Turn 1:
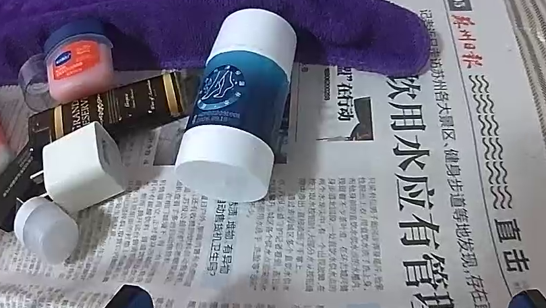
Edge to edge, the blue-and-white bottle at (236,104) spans 33 mm.
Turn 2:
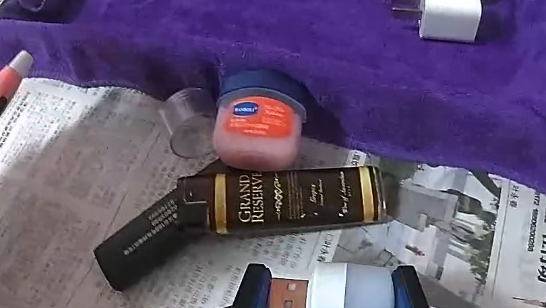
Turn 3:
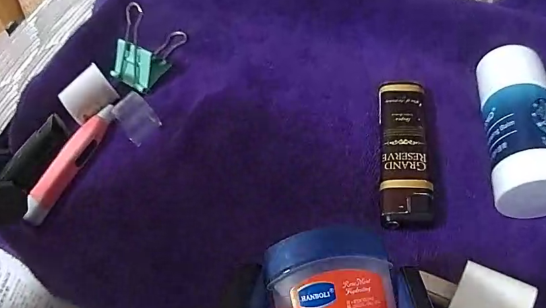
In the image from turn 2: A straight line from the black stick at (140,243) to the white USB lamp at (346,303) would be 92 mm long.
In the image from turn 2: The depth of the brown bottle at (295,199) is 154 mm.
